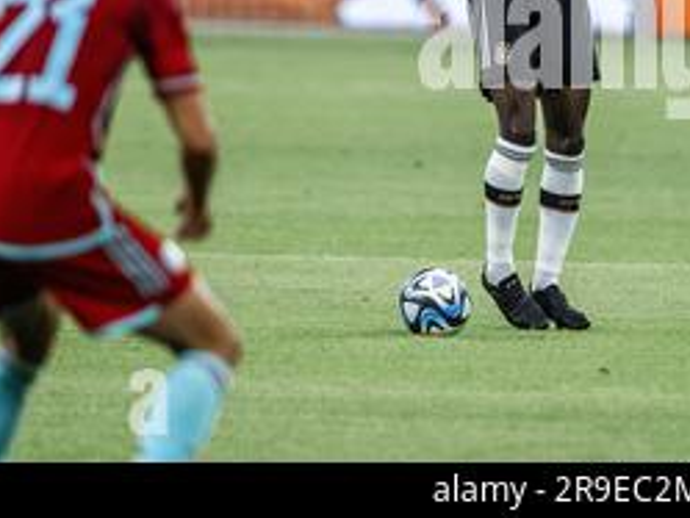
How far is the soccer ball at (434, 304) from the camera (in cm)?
2240.6
